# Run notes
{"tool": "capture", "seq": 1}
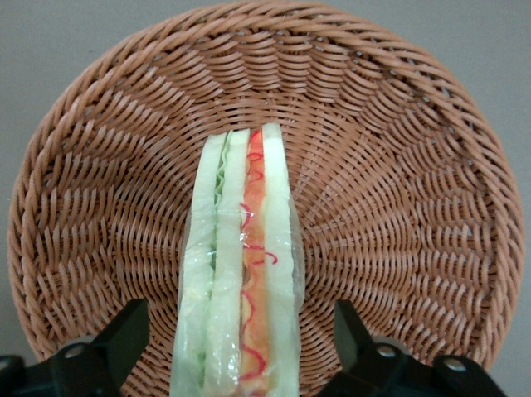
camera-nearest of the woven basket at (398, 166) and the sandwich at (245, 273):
The sandwich.
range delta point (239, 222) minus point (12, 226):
-3.1 cm.
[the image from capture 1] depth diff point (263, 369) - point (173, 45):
-4.4 cm.
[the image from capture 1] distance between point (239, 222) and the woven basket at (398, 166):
12.5 cm.
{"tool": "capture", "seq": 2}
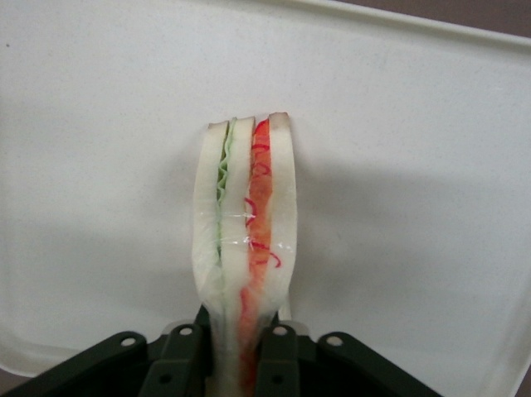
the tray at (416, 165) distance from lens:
19.3 cm.
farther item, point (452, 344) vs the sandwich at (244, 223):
Point (452, 344).
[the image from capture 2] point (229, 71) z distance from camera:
18.0 cm.
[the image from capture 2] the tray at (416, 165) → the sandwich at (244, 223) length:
11.8 cm.
